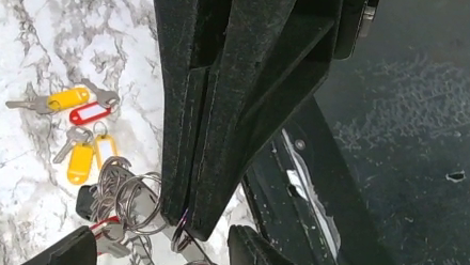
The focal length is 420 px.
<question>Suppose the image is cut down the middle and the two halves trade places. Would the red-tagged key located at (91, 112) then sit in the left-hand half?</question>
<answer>no</answer>
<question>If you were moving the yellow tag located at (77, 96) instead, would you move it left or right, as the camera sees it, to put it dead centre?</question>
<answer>right</answer>
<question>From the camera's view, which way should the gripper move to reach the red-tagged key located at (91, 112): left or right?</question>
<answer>left</answer>
